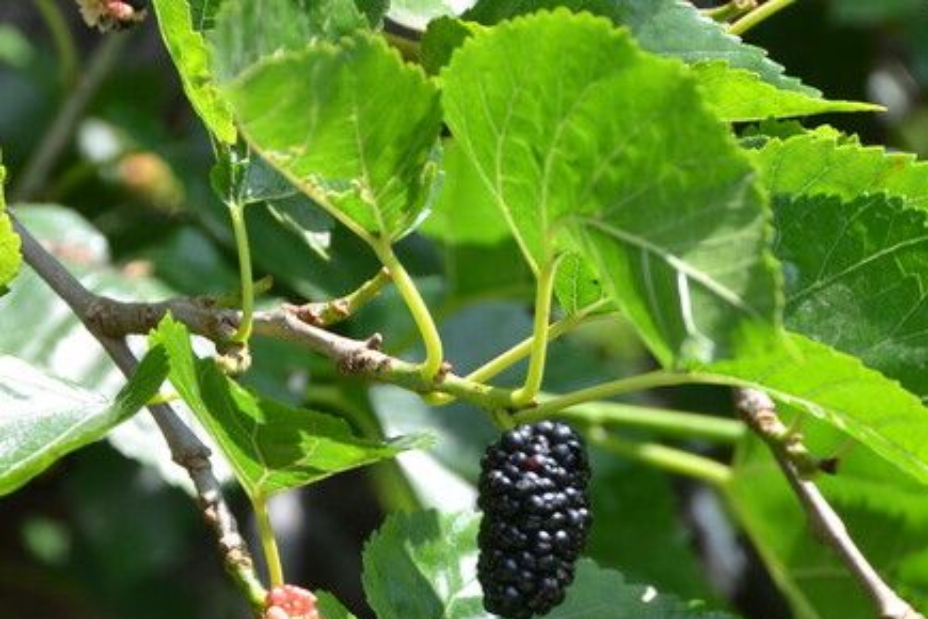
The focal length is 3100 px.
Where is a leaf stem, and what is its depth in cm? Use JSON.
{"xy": [606, 391], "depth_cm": 38.0}
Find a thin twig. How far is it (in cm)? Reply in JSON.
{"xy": [830, 521], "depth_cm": 42.8}
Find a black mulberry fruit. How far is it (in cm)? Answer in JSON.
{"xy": [532, 517], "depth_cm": 38.5}
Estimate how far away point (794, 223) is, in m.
0.392
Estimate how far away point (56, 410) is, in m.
0.393
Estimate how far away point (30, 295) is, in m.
0.489
